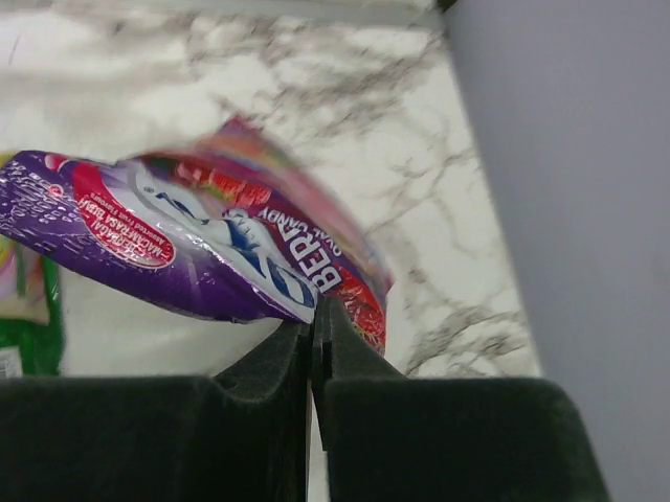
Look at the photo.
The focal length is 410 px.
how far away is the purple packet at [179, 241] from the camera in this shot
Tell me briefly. Around 106 millimetres.
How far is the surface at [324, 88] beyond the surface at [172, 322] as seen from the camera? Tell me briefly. The surface at [324, 88] is 65 millimetres farther back.
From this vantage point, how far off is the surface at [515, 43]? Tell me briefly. 314 millimetres from the camera.
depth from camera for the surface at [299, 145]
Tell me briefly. The depth is 245 millimetres.
